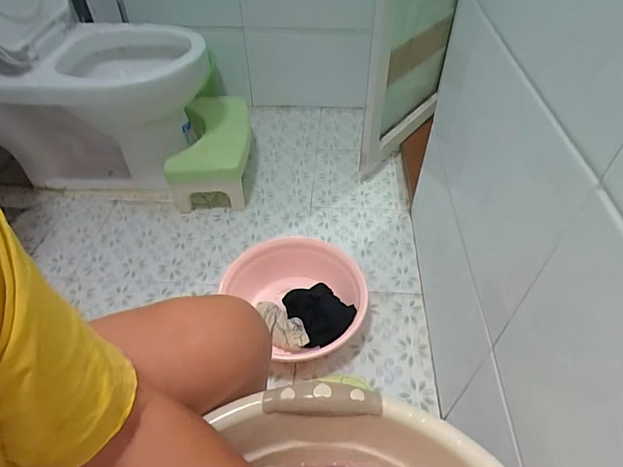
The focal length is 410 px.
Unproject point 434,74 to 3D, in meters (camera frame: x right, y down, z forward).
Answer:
(0.384, -0.496, 1.275)

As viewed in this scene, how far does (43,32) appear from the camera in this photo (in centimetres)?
121.8

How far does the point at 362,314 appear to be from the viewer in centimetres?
88.5

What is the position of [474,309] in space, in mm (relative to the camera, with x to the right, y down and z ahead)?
(348, 163, 874)

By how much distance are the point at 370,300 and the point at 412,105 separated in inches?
27.14

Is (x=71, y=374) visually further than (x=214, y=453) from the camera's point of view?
No

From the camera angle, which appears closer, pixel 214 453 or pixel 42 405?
pixel 42 405

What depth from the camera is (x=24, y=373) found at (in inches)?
8.50

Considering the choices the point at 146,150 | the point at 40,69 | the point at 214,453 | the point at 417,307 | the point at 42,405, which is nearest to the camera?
the point at 42,405

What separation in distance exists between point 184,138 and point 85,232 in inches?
16.43

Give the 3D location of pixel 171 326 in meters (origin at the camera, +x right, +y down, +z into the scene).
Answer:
(-0.134, 0.089, 0.391)

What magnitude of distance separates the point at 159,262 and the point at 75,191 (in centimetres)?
52.3

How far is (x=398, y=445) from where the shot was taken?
1.342 ft

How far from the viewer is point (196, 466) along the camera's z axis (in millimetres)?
323

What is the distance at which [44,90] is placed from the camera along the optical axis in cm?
111.4

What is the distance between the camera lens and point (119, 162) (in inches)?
52.10

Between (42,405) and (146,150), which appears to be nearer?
(42,405)

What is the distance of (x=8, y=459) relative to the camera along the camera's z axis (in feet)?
0.78

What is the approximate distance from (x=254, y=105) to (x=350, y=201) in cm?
91.4

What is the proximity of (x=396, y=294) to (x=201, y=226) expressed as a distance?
0.63 metres

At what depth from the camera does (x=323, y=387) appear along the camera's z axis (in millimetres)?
399

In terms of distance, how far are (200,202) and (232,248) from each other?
22.9cm

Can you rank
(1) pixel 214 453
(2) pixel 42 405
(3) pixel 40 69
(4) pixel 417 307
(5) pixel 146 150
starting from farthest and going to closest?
(5) pixel 146 150, (3) pixel 40 69, (4) pixel 417 307, (1) pixel 214 453, (2) pixel 42 405
